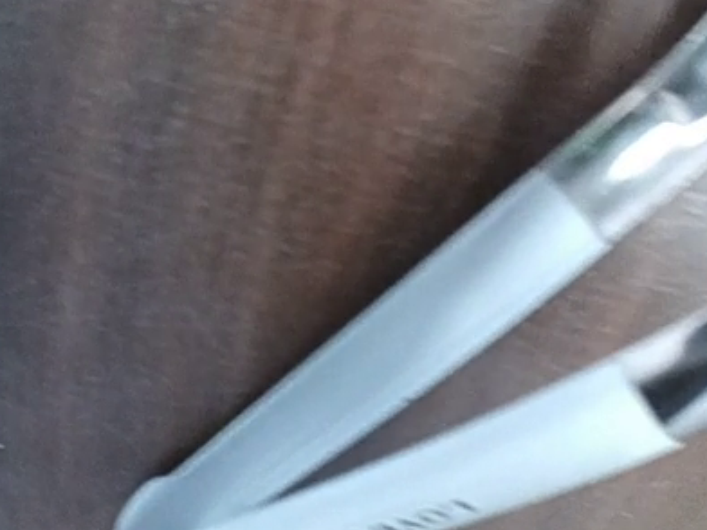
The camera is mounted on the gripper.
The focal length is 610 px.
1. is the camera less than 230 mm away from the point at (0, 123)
Yes.
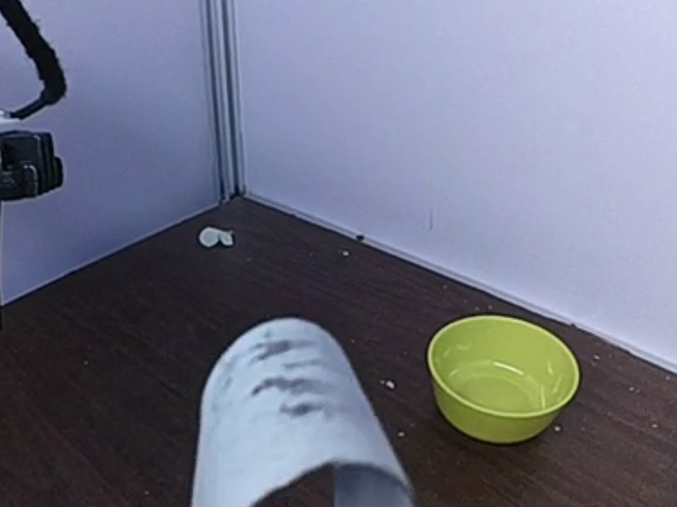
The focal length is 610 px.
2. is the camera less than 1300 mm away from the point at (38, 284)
Yes.
